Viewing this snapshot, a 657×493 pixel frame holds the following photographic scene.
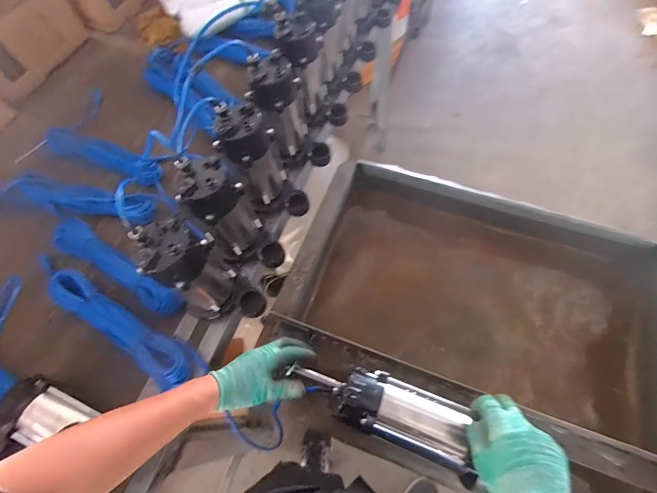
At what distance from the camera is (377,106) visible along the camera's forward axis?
162.1 cm

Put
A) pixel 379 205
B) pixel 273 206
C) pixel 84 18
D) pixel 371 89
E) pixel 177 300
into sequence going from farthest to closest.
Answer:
pixel 371 89, pixel 84 18, pixel 379 205, pixel 273 206, pixel 177 300

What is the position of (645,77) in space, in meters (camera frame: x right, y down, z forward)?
(1.506, -0.804, 1.607)

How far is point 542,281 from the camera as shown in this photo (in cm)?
74.8

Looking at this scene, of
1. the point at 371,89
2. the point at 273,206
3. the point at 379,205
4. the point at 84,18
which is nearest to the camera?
the point at 273,206

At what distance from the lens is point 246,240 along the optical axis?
70.0cm

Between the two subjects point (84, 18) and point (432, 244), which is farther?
point (84, 18)

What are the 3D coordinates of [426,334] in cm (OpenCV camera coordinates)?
(22.5, 20.2, 77.8)

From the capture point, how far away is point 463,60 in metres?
2.070

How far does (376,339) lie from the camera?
31.38 inches

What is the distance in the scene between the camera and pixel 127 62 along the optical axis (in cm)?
114.6

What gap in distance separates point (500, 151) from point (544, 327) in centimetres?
117.2

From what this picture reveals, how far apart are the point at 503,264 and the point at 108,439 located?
781mm

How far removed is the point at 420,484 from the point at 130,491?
0.979 metres

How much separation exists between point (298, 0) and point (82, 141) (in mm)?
699

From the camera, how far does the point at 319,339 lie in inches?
25.79

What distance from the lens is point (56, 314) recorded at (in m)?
0.656

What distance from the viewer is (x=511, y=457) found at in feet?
1.267

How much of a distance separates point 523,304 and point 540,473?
0.447 m

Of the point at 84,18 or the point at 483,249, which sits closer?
the point at 483,249

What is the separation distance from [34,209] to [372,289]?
0.920 m

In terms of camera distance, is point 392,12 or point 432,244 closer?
point 432,244

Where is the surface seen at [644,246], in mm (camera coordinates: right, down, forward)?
(667, -1, 713)
